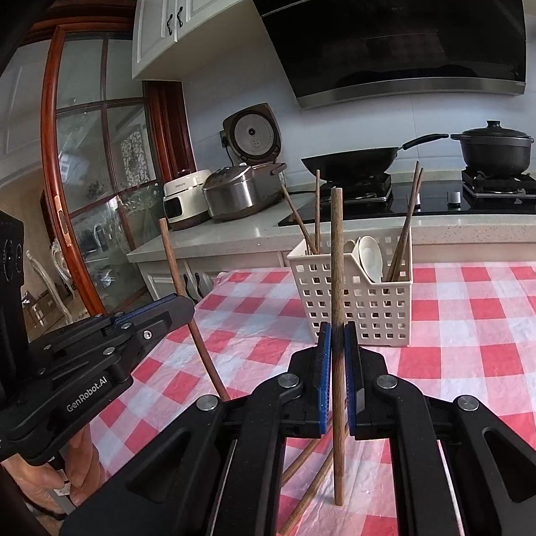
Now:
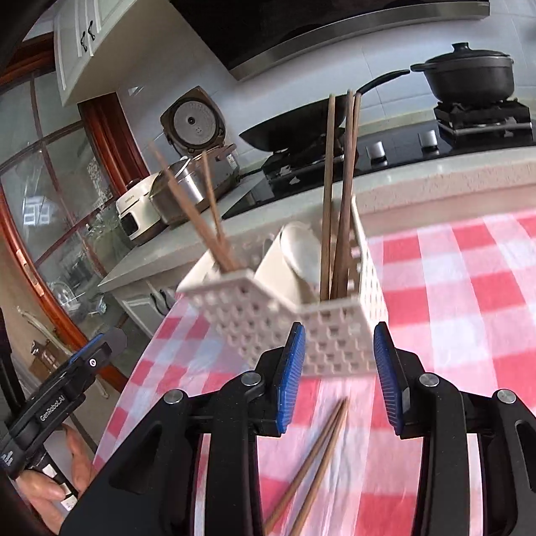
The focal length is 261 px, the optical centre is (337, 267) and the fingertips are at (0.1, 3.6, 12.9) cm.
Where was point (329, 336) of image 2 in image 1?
[383, 307]
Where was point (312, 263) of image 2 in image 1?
[374, 265]
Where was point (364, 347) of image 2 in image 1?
[403, 320]
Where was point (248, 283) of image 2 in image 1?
[347, 260]
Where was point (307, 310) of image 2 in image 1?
[376, 285]
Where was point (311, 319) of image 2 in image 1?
[376, 292]
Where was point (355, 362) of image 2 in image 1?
[392, 332]
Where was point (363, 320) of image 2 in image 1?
[407, 299]
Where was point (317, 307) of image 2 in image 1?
[382, 285]
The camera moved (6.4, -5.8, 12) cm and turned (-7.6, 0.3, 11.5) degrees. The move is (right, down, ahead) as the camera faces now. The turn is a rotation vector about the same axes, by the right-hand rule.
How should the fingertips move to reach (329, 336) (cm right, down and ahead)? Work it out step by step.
Match in image 1: (383, 307)
Lens distortion: small
Without the rotation = (383, 307) rotated by (7.6, -0.3, -11.5) degrees = (385, 263)
Disparity in y = 263 - 336 = -73 px
Pixels from centre = 263 - 267 = -4 px
Depth = (focal length × move down - pixels from centre × move ahead) / disparity = (261 × (-5.8) - (-4) × 12) / (-73) = (-1513.8 - (-48)) / (-73) = -1465.8 / (-73) = 20.1 cm
Right of the camera = (x - centre x) × depth / focal length = (329 - 337) × 20.1 / 261 = -0.6 cm
Down from the camera = (y - centre y) × depth / focal length = (336 - 267) × 20.1 / 261 = 5.3 cm
From the fingertips = (right, down, depth) - fingertips = (-0.6, 5.3, 20.1) - (0.1, 3.6, 12.9) = (-0.7, 1.7, 7.2) cm
Between the fingers? no
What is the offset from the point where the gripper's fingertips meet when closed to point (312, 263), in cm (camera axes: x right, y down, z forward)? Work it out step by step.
Match in image 1: (374, 265)
Lens distortion: small
Without the rotation = (374, 265) rotated by (7.6, -0.3, -11.5) degrees = (368, 223)
Disparity in x = 368 - 312 = 56 px
Pixels from centre = 368 - 337 = 31 px
Depth = (focal length × move right - pixels from centre × move ahead) / disparity = (261 × 6.4 - 31 × 12) / 56 = (1670.4 - 372) / 56 = 1298.4 / 56 = 23.2 cm
Right of the camera = (x - centre x) × depth / focal length = (312 - 337) × 23.2 / 261 = -2.2 cm
Down from the camera = (y - centre y) × depth / focal length = (263 - 267) × 23.2 / 261 = -0.4 cm
From the fingertips = (right, down, depth) - fingertips = (-2.2, -0.4, 23.2) - (0.1, 3.6, 12.9) = (-2.3, -4.0, 10.3) cm
Between the fingers? no
